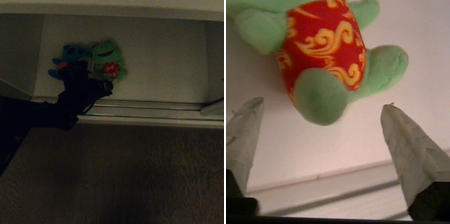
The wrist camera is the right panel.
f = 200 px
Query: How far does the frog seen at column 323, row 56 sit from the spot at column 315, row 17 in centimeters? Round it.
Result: About 3 cm
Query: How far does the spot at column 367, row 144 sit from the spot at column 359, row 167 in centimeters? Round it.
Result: About 3 cm
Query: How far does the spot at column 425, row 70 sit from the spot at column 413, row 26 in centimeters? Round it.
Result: About 7 cm
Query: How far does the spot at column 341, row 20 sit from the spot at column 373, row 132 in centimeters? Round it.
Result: About 15 cm
